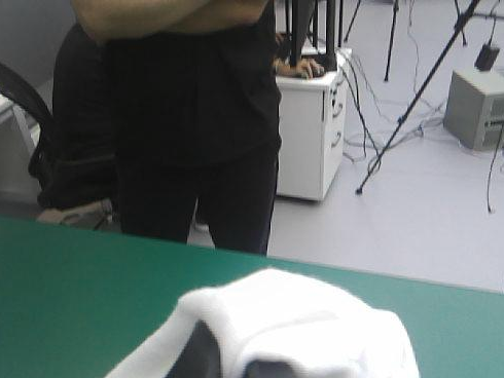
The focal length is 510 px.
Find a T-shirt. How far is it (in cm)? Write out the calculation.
Location: (195, 98)
Endpoints: (111, 99), (273, 79)
Size in pixels = √((273 - 111)² + (99 - 79)²) = 163 px
Actual size ≈ 34.4 cm
Distance = focal length · actual size / size in pixels = 510 · 34.4 / 163 = 107.6 cm
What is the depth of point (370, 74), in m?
3.43
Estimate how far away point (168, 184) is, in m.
1.16
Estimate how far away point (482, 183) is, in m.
2.35
